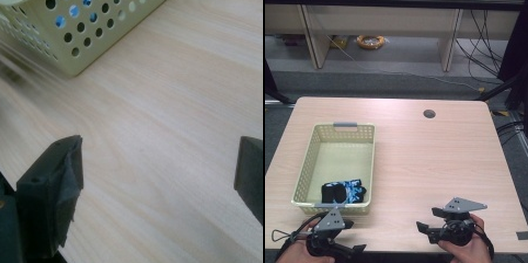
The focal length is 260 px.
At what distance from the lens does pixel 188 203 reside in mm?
152

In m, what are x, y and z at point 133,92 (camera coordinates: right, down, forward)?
(0.002, -0.033, 0.216)

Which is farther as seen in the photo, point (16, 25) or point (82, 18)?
point (16, 25)

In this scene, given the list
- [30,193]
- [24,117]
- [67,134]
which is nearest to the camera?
[30,193]

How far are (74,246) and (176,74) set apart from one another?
15.1cm

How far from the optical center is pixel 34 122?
22.6cm

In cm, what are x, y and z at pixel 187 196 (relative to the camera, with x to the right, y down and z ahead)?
(3.4, 4.0, 15.5)

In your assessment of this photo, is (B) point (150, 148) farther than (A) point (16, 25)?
No

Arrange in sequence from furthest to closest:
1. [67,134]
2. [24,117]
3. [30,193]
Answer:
[24,117] → [67,134] → [30,193]

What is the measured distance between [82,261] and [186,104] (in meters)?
0.128

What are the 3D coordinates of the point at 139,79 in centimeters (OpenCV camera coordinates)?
(0.7, -4.6, 22.4)

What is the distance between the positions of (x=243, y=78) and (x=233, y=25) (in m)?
0.067

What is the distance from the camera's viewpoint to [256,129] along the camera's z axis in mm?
168

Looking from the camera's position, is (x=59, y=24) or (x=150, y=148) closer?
(x=150, y=148)

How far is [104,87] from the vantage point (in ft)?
0.749

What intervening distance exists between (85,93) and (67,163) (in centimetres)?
15.6

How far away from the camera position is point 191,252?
5.38 inches

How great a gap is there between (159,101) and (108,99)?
0.044 metres

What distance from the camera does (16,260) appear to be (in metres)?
0.050

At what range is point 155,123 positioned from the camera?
192mm

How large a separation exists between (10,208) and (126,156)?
0.120m

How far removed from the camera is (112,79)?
0.762 ft

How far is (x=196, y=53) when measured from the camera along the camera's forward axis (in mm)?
223
